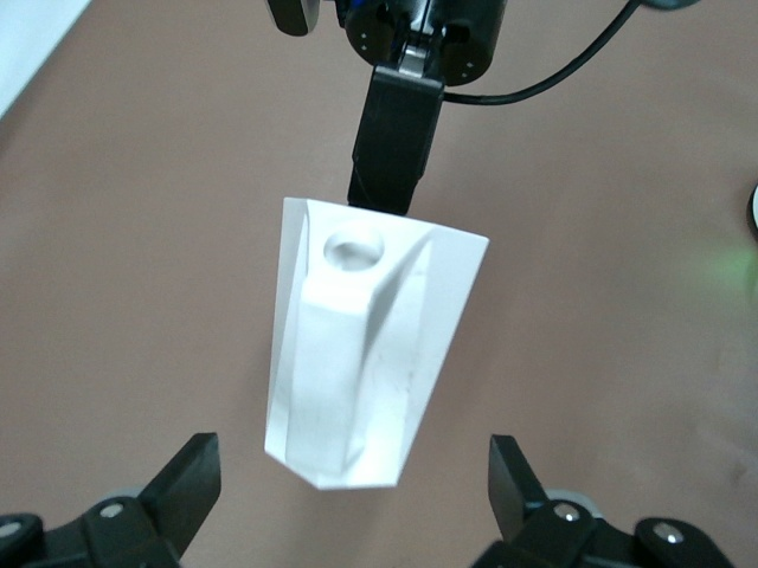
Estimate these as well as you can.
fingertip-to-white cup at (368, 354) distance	2.8 inches
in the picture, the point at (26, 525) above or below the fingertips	below
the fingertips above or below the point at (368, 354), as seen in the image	below
